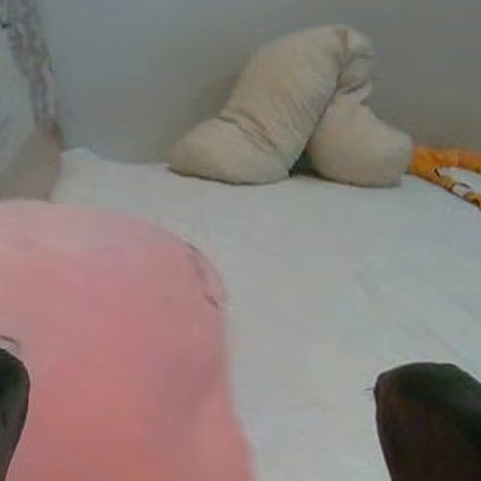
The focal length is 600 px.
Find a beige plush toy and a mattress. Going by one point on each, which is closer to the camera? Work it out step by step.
Beige plush toy: pixel (302, 88), depth ≈ 108.8 cm
Mattress: pixel (355, 283), depth ≈ 72.0 cm
Comparison: 72.0 < 108.8
Closer: mattress
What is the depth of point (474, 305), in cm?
68.3
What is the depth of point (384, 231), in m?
0.89
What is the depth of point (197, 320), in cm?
38.2
